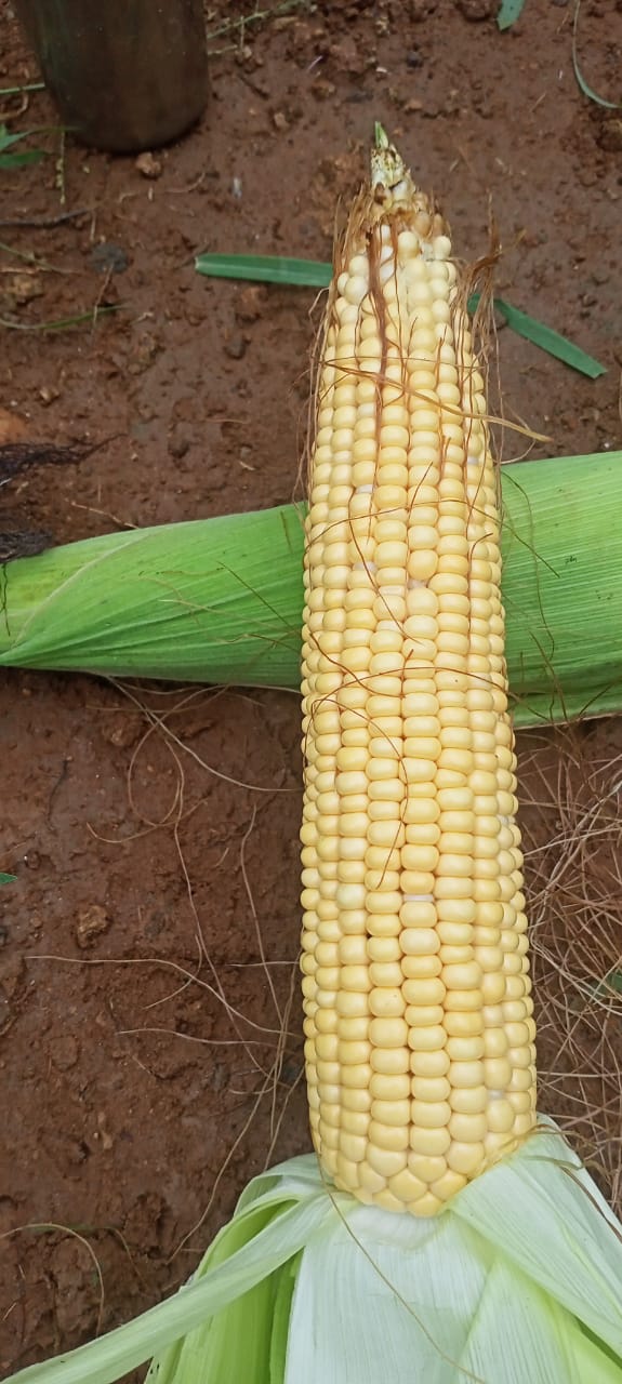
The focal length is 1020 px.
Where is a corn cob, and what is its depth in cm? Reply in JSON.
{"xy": [409, 737], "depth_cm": 17.4}
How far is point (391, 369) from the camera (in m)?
0.182
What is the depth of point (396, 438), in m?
0.180
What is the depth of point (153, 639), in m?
0.232
